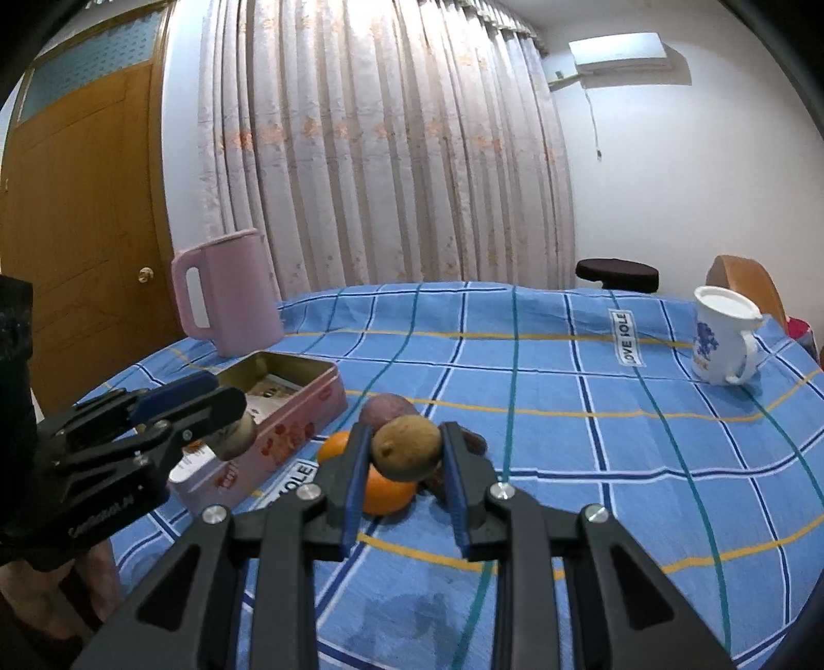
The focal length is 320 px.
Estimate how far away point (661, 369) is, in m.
0.29
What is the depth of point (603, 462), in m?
0.19
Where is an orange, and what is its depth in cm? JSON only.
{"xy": [387, 496], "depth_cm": 18.1}
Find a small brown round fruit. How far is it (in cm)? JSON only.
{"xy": [407, 445], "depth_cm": 10.6}
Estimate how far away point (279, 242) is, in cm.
107.2
